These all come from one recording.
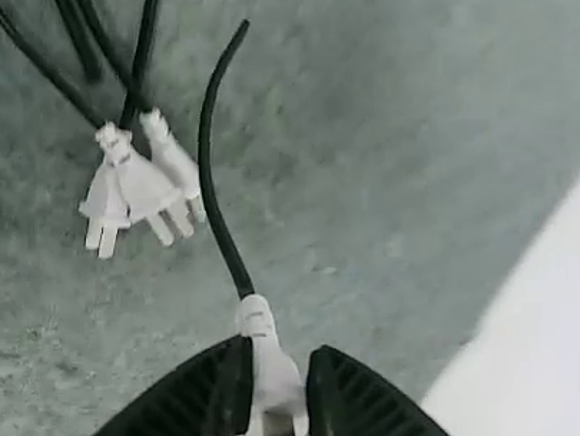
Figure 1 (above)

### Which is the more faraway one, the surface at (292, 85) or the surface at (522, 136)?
the surface at (522, 136)

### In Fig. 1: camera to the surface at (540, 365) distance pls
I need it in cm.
45.8cm

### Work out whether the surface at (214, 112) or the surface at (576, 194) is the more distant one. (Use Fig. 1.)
the surface at (576, 194)

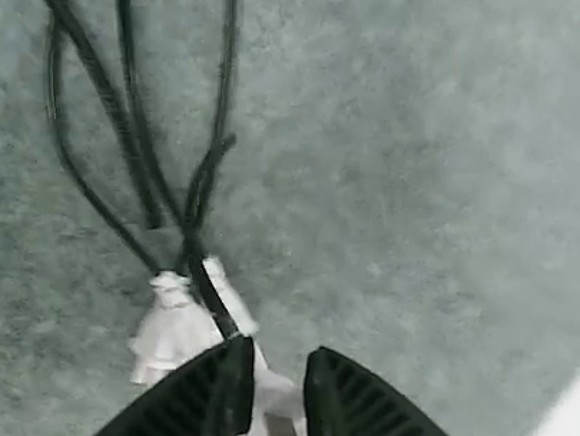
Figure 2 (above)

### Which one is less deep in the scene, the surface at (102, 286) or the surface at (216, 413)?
the surface at (216, 413)

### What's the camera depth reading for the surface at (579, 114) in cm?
39.1cm

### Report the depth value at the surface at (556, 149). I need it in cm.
38.9cm

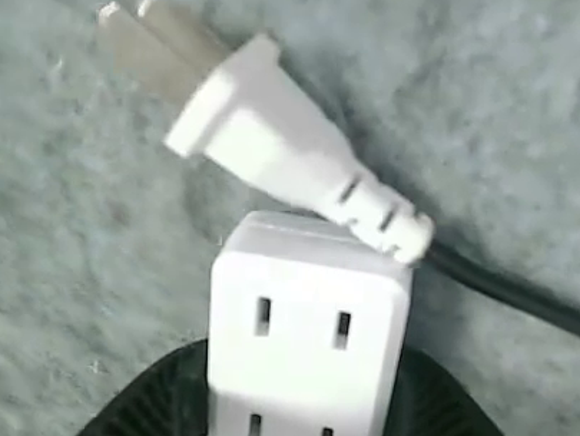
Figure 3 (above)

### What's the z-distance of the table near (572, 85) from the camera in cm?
8.5cm

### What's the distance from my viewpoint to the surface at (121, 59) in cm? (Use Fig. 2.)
25.9cm

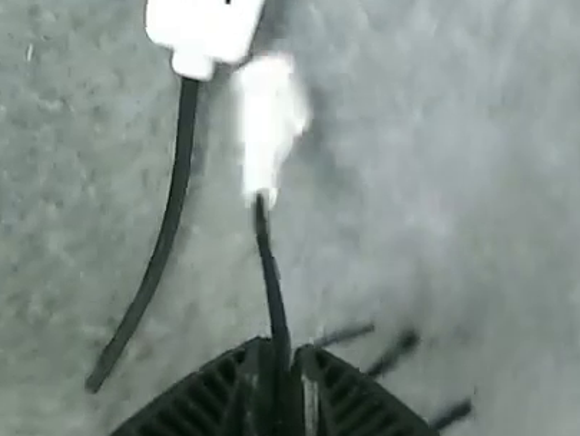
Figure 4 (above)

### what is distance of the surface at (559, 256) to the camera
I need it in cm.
24.2cm

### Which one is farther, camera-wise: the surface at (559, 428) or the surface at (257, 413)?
the surface at (559, 428)

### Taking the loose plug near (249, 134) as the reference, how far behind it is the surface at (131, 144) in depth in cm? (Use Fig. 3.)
2.8cm

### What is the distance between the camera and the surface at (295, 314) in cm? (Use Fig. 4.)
24.4cm

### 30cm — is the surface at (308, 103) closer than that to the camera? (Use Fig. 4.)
yes

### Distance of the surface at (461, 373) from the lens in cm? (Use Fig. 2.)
39.5cm

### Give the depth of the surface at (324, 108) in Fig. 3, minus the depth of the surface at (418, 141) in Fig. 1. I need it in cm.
-27.9cm

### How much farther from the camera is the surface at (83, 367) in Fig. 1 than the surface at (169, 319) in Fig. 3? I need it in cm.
16.5cm

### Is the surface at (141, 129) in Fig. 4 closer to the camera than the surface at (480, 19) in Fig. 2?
yes

